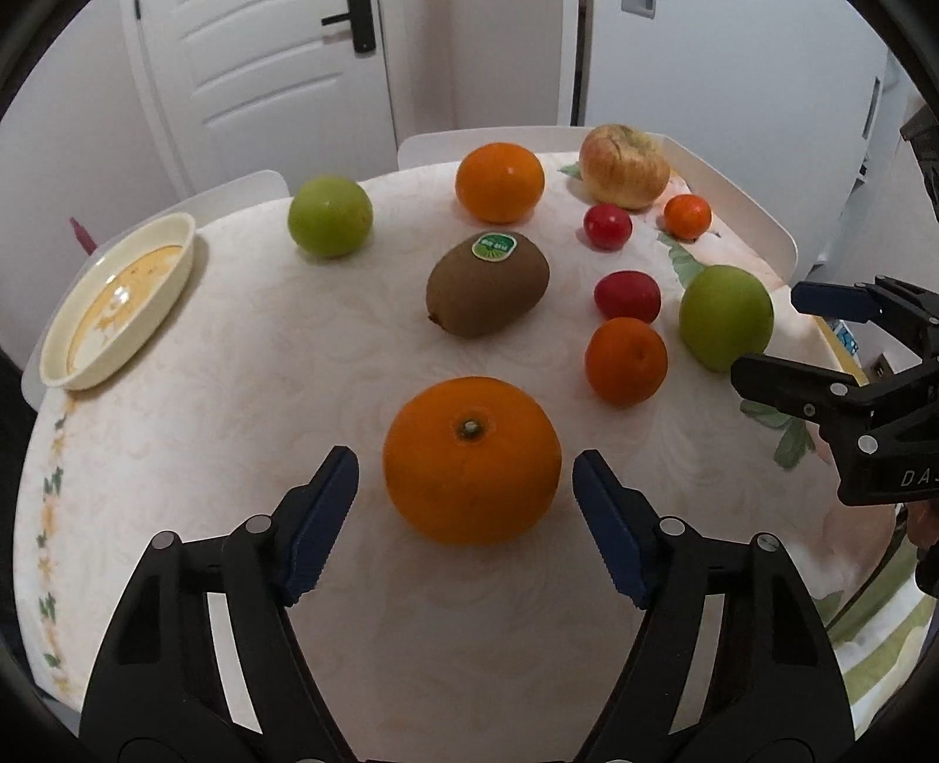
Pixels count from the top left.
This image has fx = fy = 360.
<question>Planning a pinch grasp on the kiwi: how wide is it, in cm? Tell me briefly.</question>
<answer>About 6.1 centimetres.</answer>
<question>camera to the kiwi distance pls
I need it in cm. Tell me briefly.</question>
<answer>Approximately 15.3 centimetres.</answer>
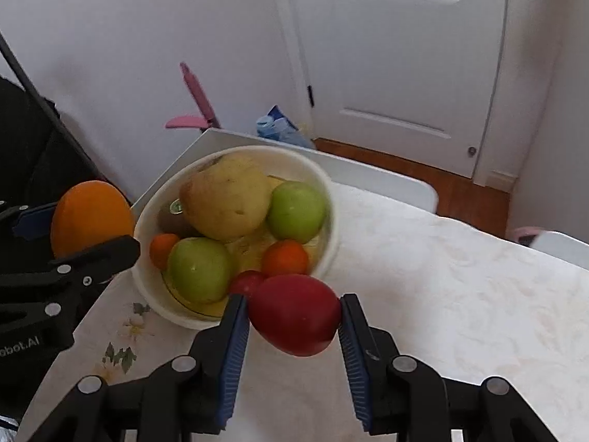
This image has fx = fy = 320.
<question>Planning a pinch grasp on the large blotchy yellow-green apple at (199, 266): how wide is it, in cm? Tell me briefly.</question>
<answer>About 5.3 centimetres.</answer>
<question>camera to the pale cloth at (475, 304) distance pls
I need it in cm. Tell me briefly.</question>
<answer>Approximately 22.1 centimetres.</answer>
